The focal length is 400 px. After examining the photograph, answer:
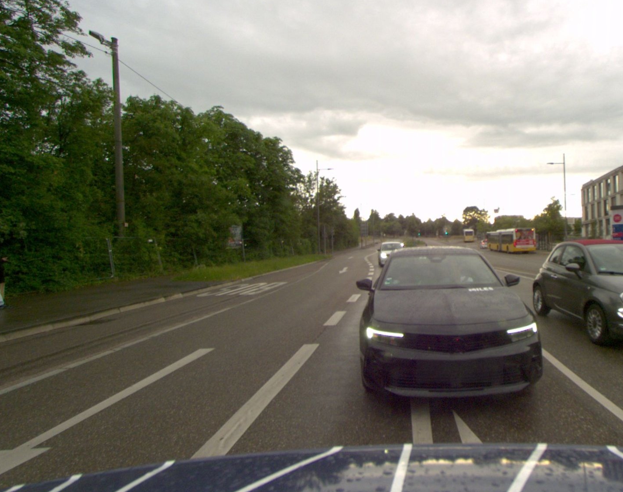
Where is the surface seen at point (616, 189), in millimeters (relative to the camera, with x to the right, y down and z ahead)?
(57934, -10848, 63844)

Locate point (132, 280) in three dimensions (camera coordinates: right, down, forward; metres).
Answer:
(-7.69, 1.57, 20.91)

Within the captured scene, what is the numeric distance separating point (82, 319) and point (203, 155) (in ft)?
78.0

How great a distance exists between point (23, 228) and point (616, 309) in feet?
56.8

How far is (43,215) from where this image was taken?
16732 mm

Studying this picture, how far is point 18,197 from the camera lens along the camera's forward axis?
1585 cm

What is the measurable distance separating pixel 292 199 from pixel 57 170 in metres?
36.2

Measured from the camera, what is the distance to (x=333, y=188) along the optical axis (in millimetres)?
59457

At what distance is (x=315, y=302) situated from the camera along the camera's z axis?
11.9m

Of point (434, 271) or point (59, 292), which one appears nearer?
point (434, 271)

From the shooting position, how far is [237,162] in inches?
1416

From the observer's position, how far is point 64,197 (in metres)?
18.9

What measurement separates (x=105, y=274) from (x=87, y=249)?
1856 millimetres

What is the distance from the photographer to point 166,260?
81.0 feet

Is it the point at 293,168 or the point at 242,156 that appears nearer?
the point at 242,156

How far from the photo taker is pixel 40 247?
16892 mm

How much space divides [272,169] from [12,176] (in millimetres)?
23812

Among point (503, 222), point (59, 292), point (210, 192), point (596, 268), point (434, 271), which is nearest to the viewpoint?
point (434, 271)

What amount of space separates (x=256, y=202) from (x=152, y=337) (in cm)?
3343

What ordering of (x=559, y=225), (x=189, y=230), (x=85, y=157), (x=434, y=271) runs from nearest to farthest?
(x=434, y=271)
(x=85, y=157)
(x=189, y=230)
(x=559, y=225)

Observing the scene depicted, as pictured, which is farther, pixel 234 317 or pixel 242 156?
pixel 242 156

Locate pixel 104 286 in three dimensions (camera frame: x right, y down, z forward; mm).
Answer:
(-8061, 1682, 19112)

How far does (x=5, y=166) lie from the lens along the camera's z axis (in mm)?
14972
